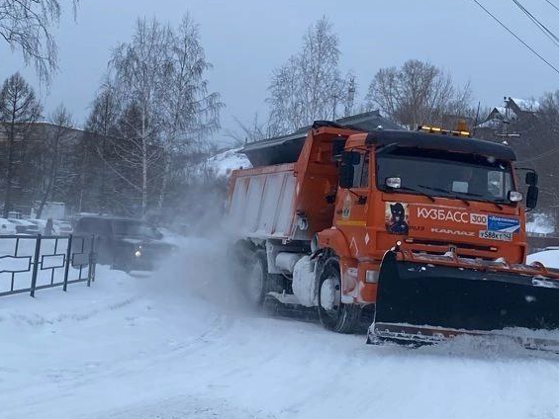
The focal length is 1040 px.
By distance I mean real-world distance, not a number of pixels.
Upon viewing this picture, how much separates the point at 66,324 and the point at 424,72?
60.1 metres

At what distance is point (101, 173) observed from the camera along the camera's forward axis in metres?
61.0

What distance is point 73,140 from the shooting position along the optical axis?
74.0 meters

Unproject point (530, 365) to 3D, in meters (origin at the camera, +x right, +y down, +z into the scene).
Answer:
(2.83, 1.76, 11.49)

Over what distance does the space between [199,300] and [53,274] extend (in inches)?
136

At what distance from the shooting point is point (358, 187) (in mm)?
14281

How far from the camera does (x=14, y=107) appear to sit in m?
65.8

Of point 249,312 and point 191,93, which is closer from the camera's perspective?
point 249,312

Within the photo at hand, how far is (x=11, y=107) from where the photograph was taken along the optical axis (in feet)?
221

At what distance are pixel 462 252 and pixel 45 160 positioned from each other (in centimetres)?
6295

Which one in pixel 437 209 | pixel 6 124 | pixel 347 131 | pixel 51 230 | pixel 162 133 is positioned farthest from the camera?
pixel 6 124

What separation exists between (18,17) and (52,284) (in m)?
9.45

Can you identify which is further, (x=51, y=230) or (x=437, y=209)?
(x=51, y=230)

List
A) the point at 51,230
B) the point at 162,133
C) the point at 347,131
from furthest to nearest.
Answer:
the point at 162,133 > the point at 51,230 > the point at 347,131

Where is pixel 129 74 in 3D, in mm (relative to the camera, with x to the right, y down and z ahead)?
(-7623, -6913, 53797)

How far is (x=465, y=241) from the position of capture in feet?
44.3

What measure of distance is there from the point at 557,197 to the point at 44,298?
50747 mm

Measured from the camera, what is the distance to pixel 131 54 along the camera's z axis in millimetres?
54139

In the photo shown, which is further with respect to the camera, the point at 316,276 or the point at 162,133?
the point at 162,133

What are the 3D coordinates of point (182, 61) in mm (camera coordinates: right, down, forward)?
(-4988, -7686, 54346)

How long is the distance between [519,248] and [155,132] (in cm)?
4072

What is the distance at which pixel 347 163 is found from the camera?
47.7 feet

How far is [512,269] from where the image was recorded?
12015 mm
